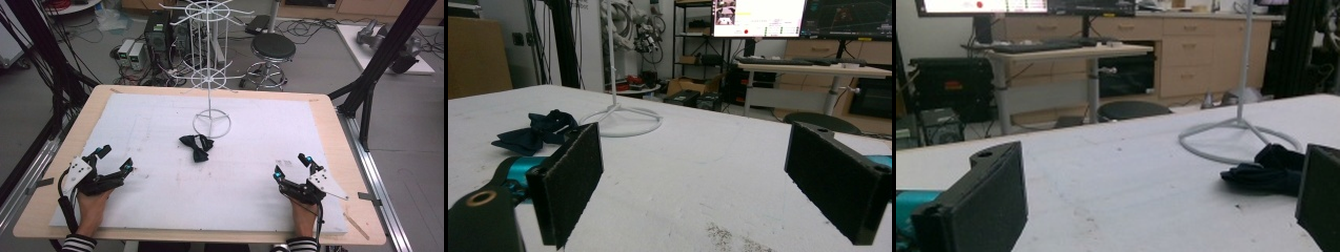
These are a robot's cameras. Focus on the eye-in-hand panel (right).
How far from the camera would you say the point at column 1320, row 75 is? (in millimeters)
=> 3316 mm
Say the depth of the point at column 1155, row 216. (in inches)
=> 9.6 in
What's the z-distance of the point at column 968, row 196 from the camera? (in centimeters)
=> 6.7 cm
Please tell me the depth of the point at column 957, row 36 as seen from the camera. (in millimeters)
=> 2851 mm
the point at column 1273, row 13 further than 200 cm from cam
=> yes
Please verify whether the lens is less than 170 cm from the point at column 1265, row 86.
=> no
